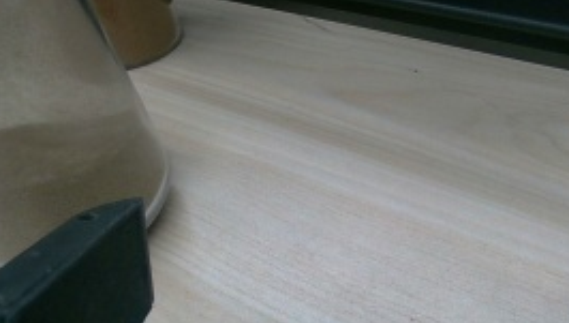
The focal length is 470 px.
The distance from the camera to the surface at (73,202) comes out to 0.177 meters.
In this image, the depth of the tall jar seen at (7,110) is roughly 0.154 meters.
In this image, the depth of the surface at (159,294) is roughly 0.184 meters.
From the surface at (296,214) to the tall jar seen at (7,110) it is 0.113 meters.
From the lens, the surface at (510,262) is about 0.175 meters away.
